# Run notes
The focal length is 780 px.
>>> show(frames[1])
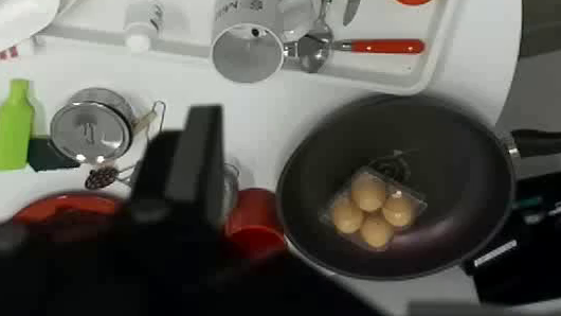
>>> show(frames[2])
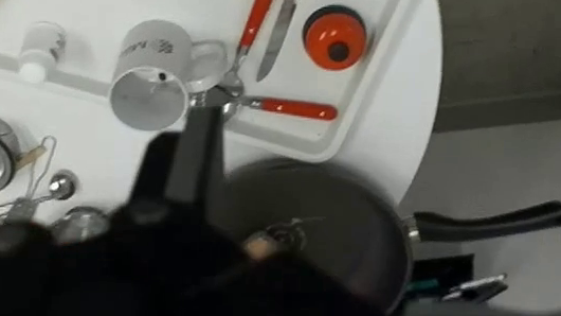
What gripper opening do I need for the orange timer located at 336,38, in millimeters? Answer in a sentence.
To grasp the orange timer located at 336,38, the gripper must open about 70mm.
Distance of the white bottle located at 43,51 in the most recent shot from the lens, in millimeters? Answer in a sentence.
From where the picture was taken, the white bottle located at 43,51 in the most recent shot is about 813mm away.
